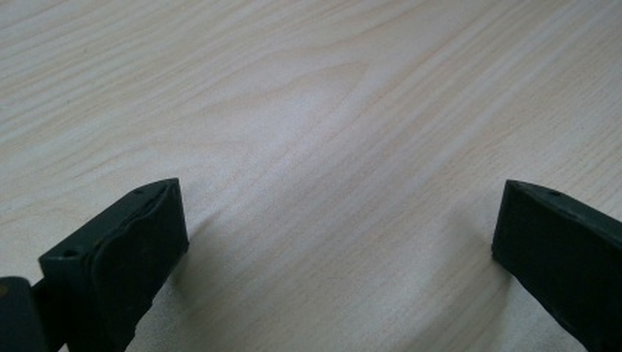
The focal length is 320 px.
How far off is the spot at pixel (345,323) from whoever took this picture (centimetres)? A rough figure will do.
9 centimetres
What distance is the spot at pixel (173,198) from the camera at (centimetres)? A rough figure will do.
8 centimetres
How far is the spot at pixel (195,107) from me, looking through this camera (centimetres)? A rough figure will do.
12 centimetres
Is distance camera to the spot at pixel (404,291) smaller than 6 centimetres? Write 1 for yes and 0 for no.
0
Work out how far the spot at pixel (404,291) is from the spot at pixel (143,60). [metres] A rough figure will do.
0.13 metres
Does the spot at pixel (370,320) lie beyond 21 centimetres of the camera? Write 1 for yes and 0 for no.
0
